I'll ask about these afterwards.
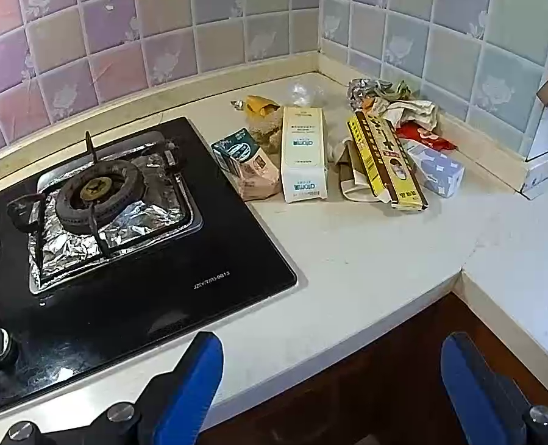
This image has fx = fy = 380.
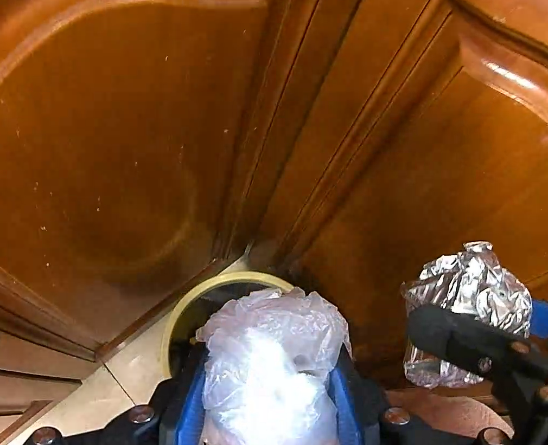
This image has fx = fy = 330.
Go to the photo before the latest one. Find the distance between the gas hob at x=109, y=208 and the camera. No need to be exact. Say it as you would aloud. forty centimetres
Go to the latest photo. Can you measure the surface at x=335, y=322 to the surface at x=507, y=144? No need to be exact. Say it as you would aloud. twenty centimetres
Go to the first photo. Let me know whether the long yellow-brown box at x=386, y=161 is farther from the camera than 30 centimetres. yes
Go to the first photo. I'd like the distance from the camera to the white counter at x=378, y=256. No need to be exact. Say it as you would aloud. thirty-seven centimetres
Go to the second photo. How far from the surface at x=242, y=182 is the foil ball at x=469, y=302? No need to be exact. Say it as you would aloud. twenty-nine centimetres
